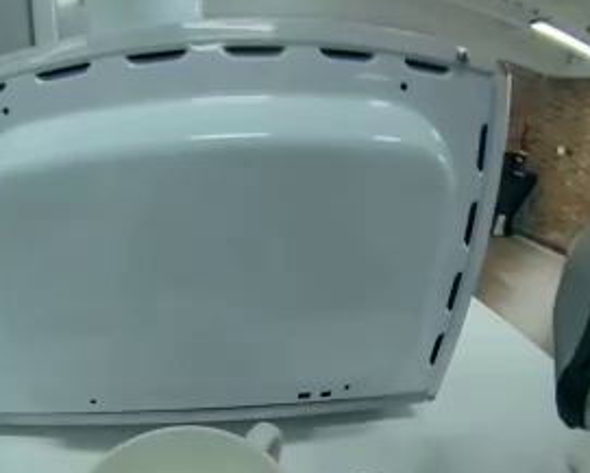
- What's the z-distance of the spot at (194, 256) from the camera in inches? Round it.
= 6
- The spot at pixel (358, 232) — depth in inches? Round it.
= 6
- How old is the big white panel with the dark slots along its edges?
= I can't tell its age from this photo.
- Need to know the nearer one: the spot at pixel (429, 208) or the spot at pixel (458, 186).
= spot at pixel (429, 208)
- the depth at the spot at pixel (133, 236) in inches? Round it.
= 5
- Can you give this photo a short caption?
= Slotted white panel on a white table
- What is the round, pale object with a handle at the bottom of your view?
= A mug or cup
